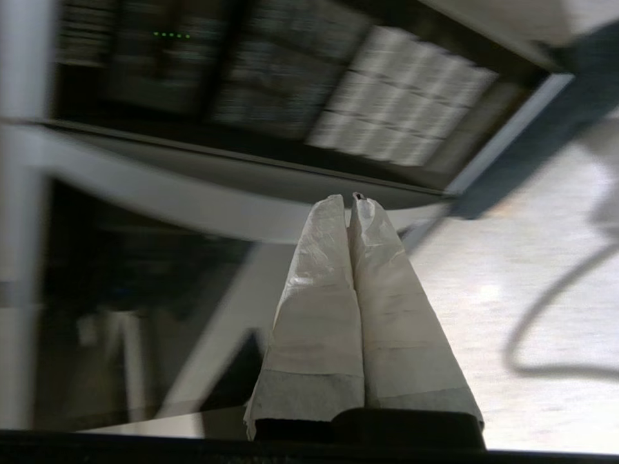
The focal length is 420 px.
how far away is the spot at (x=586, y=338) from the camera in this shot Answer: Roughly 230 mm.
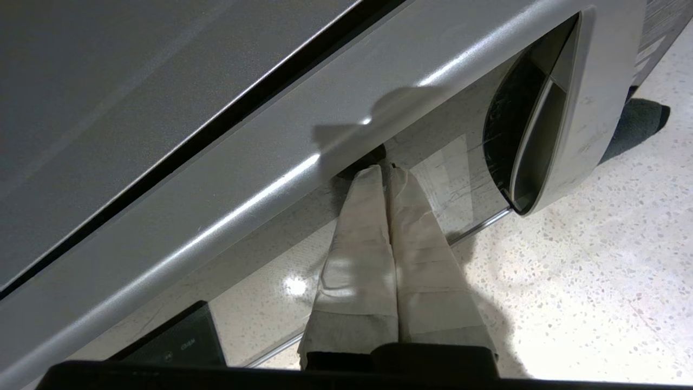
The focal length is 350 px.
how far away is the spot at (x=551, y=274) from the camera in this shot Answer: Roughly 310 mm.
